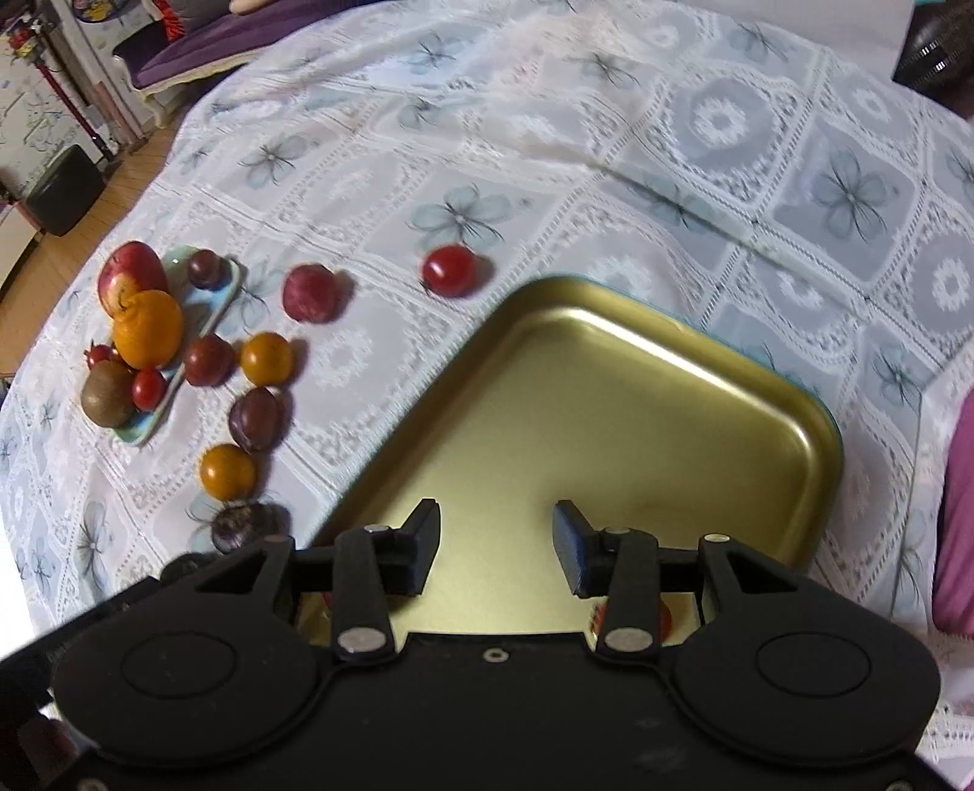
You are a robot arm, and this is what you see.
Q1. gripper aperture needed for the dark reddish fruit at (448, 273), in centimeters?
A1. Probably around 3.5 centimeters.

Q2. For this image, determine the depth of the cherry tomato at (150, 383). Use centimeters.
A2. Estimated at 28.6 centimeters.

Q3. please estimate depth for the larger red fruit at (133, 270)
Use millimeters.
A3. Estimated at 291 millimeters.

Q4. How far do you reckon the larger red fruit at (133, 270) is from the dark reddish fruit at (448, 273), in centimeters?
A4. Estimated: 29.3 centimeters.

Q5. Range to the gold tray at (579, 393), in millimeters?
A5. 253 millimeters, roughly.

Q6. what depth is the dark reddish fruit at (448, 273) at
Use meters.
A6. That's 0.274 meters.

